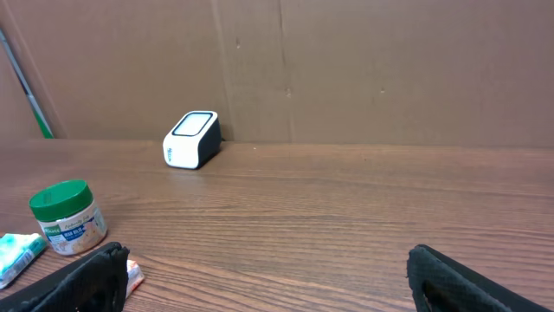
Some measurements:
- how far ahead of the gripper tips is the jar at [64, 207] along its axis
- 21.8 centimeters.
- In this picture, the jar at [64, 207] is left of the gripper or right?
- Left.
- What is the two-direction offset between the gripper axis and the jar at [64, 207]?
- Left by 26.7 centimeters, then down by 13.5 centimeters.
